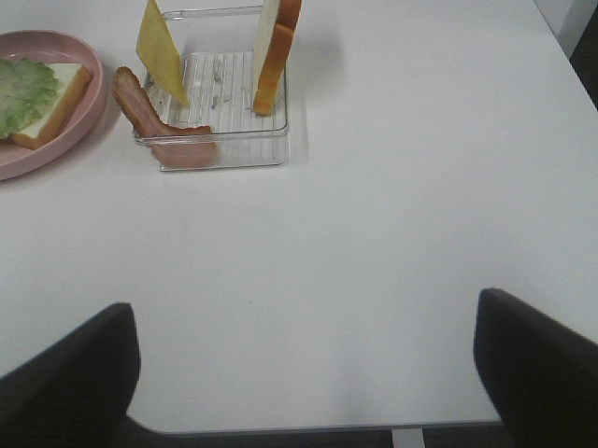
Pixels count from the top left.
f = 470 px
Would a sideways shift to the camera's right take the gripper away from or toward the bacon at 132,98? away from
Coming at the top slice at 278,18 from the side opposite the bacon at 132,98: is that the left or right in the camera image? right
